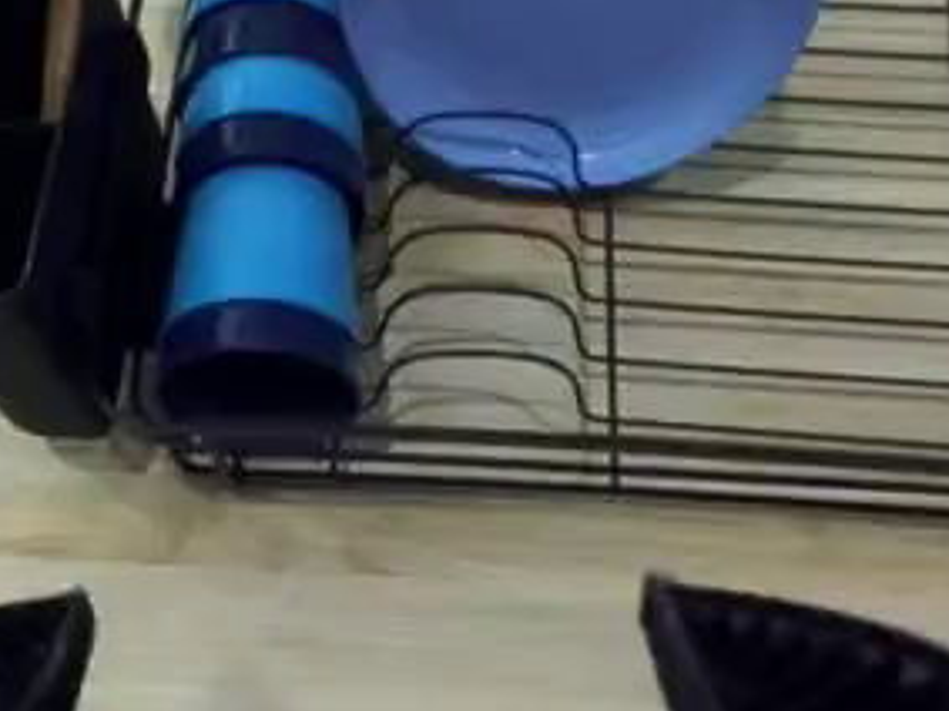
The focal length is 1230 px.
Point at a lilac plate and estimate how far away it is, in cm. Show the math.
Position in the image: (605, 31)
Edge pixels: (353, 53), (796, 53)
Size in the image = 796 - 353 = 443 px
Actual size: about 17.0 cm
Depth = focal length * actual size / size in the image = 1230 * 17.0 / 443 = 47.2 cm
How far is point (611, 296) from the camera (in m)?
0.524
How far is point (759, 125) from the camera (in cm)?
55.6
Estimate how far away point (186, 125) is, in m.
0.465
